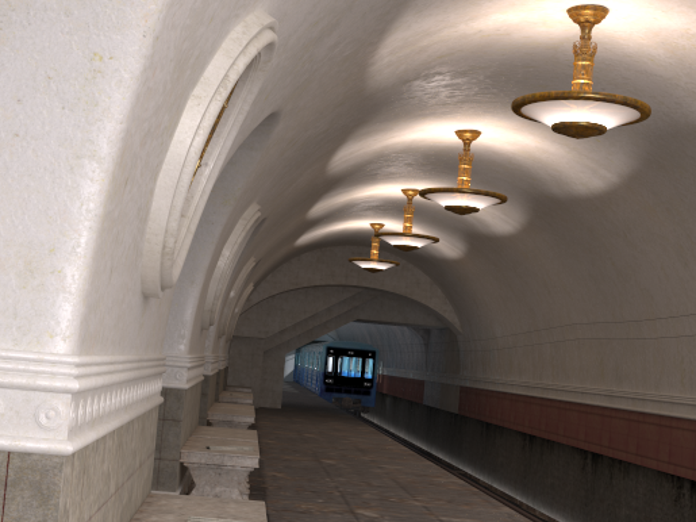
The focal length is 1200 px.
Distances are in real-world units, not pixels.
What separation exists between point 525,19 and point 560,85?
216cm

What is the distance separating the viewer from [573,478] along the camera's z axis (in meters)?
18.7

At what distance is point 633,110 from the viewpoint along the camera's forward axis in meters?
8.57

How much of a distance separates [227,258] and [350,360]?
3544cm

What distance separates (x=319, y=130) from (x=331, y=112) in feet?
1.70

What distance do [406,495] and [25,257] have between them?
9301mm

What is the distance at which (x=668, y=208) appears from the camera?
42.0ft

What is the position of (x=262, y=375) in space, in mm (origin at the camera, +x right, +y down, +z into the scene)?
(-2138, 2868, 30007)

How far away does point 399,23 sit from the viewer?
8.04 m

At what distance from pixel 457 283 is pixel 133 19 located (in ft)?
75.0

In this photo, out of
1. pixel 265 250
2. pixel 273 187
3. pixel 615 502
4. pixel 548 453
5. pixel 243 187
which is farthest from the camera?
pixel 548 453

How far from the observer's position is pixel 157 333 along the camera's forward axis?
5.83 m

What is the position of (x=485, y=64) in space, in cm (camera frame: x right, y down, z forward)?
(120, -171, 1049)

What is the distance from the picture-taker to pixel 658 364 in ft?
49.0

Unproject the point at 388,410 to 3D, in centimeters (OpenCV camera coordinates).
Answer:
(147, 541, 4333)

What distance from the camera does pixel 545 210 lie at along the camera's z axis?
16345 mm

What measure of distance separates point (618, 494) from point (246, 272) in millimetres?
5950

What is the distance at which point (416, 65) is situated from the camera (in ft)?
32.5

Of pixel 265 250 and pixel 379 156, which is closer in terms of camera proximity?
pixel 379 156

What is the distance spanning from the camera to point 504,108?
12376mm

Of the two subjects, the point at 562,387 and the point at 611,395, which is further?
the point at 562,387

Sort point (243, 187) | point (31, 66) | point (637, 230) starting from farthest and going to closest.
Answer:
point (637, 230) > point (243, 187) > point (31, 66)
